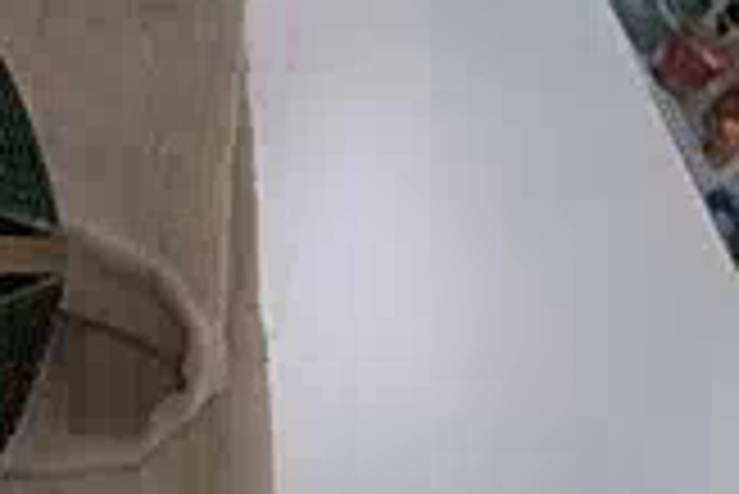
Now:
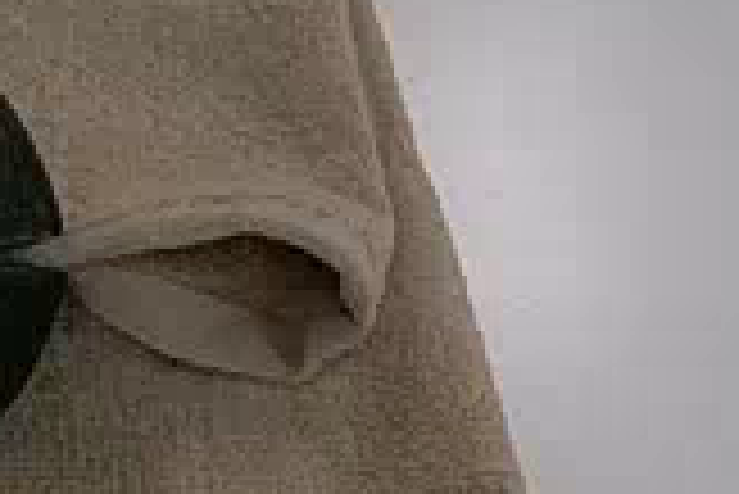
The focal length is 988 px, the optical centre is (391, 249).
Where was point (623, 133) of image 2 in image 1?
[439, 291]
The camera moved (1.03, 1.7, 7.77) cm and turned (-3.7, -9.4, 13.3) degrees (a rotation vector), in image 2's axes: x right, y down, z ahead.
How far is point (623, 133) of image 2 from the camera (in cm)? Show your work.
Match in image 1: (439, 291)
Lens distortion: small
With the camera's turn undone = (439, 291) rotated by (3.7, 9.4, -13.3) degrees = (604, 196)
Shift in y = 196 - 133 = 63 px
Pixels from centre = 196 - 249 = -53 px
Depth = (focal length × move down - pixels from centre × move ahead) / shift = (988 × 1.7 - (-53) × 7.77) / 63 = (1679.6 - (-411.81)) / 63 = 2091.41 / 63 = 33.2 cm
